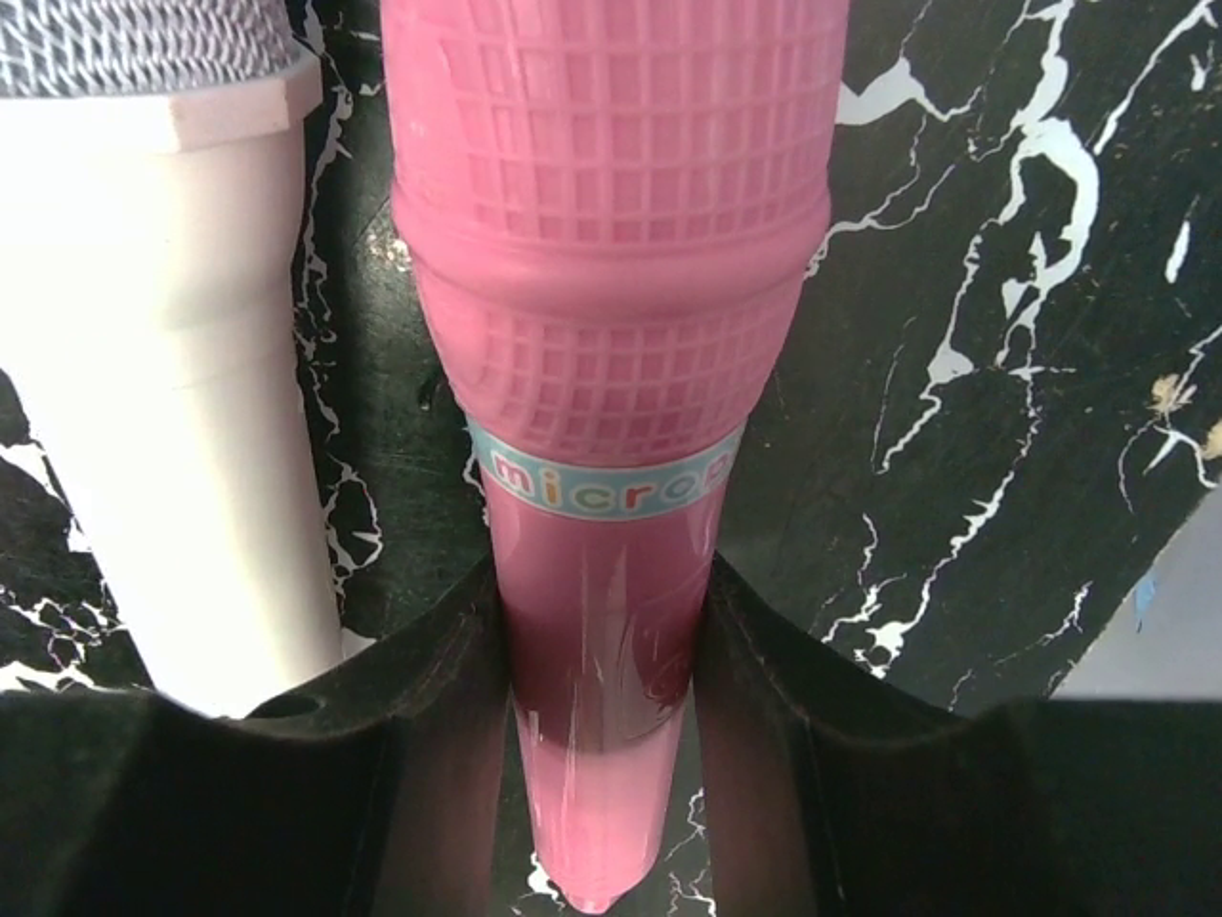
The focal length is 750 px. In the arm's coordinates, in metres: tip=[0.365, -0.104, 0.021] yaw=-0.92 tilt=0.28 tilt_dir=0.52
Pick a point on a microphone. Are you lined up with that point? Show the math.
Microphone: pixel (611, 383)
Where the gripper would land: (604, 565)
Offset right in the picture: about 0.001 m
Offset up in the picture: about 0.066 m
Picture right, in the arm's axes = (cos(yaw), sin(yaw)) = (cos(-0.92), sin(-0.92)) = (0.606, -0.796)
Picture up, in the arm's axes = (-sin(yaw), cos(yaw)) = (0.796, 0.606)
Move = offset right * picture right + offset up * picture up = 0.001 * (0.606, -0.796) + 0.066 * (0.796, 0.606) = (0.053, 0.039) m
New position = tip + move = (0.365, -0.104) + (0.053, 0.039) = (0.418, -0.065) m
Length of the move = sqrt(0.053^2 + 0.039^2) = 0.066 m
Lined up (within 0.02 m)? 0.066 >= 0.02, so no
